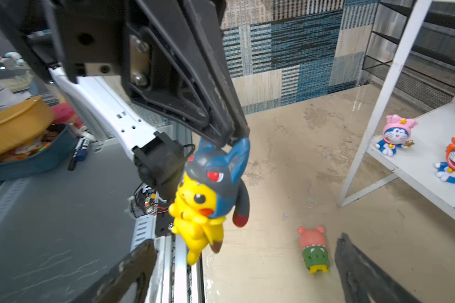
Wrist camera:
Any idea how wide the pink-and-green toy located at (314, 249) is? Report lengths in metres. 0.040 metres
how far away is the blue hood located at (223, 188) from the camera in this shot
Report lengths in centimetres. 9.5 centimetres
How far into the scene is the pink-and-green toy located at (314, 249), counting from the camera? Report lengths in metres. 0.294 metres
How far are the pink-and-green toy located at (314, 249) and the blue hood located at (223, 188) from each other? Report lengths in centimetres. 26.8 centimetres
